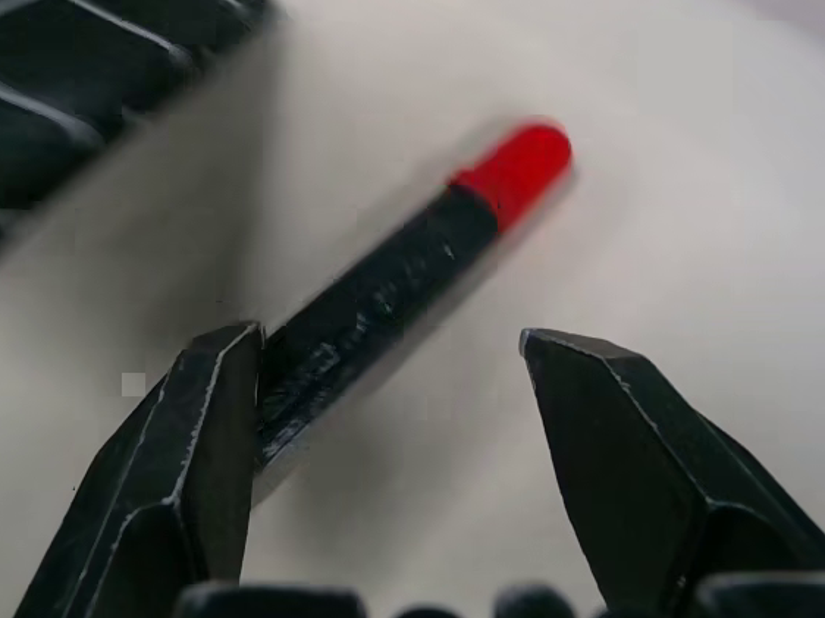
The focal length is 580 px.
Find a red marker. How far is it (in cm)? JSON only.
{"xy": [319, 353], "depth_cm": 10.7}
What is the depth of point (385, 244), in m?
0.123
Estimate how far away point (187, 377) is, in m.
0.073
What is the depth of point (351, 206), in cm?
14.3
